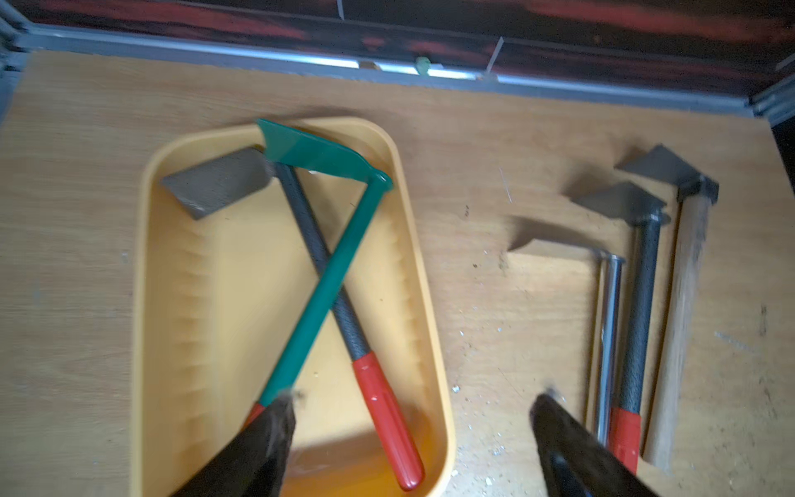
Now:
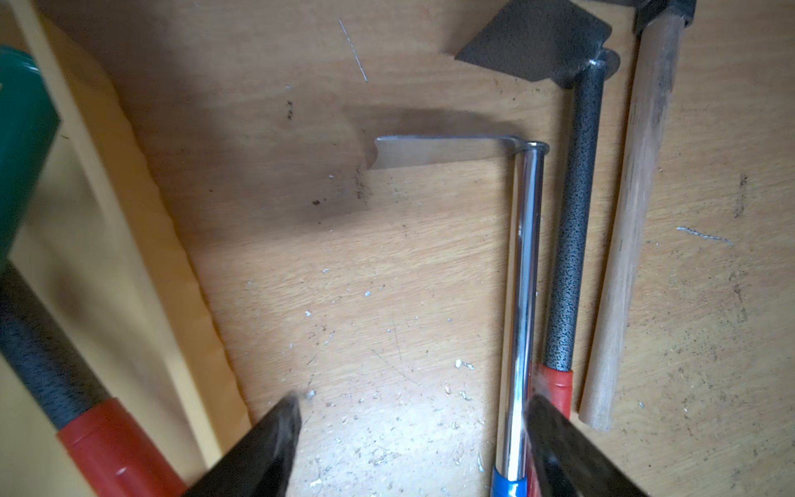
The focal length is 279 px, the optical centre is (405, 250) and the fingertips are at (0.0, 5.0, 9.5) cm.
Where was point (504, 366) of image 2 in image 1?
[590, 404]
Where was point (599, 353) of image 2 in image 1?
[659, 410]
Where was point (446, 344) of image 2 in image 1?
[547, 377]
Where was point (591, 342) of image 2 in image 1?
[652, 402]
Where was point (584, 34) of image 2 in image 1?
[650, 204]
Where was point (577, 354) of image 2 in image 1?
[642, 408]
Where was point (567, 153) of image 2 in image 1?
[636, 267]
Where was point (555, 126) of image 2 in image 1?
[626, 248]
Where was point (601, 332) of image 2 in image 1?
[660, 394]
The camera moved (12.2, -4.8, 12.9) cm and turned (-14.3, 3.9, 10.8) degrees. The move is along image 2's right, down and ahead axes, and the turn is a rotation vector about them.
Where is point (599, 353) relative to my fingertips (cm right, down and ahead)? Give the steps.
Same point in image 1: (659, 410)
Lens distortion: small, but non-square pixels can throw off triangulation
Estimated depth ≈ 22.9 cm
Right of the camera ≈ 15.9 cm
Down from the camera ≈ 7.9 cm
Offset = (right, down, depth) - fingertips = (15.9, 7.9, 22.9) - (0.0, 5.0, 9.5) = (15.9, 2.9, 13.4) cm
Between the fingers? no
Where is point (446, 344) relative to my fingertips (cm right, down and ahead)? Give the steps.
Same point in image 1: (547, 377)
Lens distortion: small
Corrected for the turn = (547, 377) rotated by (14.3, -3.9, -10.8) degrees = (529, 274)
Shift in x = 529 - 446 = 83 px
Pixels from centre = 529 - 405 = 124 px
Depth = (focal length * move right - pixels from centre * move ahead) / shift = (279 * 12.2 - 124 * 12.9) / 83 = (3403.8 - 1599.6) / 83 = 1804.2 / 83 = 21.7 cm
Right of the camera ≈ 3.2 cm
Down from the camera ≈ 6.8 cm
Offset = (right, down, depth) - fingertips = (3.2, 6.8, 21.7) - (0.0, 5.0, 9.5) = (3.2, 1.8, 12.2) cm
Between the fingers? no
